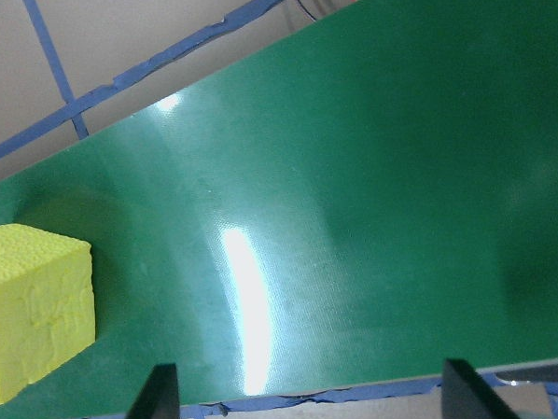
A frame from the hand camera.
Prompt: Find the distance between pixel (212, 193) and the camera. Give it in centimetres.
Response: around 20.0 centimetres

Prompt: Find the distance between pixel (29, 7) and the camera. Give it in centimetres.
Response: around 30.5 centimetres

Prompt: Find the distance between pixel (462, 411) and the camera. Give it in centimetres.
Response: around 12.9 centimetres

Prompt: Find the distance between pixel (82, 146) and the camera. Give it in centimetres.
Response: around 22.2 centimetres

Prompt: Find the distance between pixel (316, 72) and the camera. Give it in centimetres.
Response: around 17.1 centimetres

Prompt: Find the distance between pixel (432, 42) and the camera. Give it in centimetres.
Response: around 15.4 centimetres

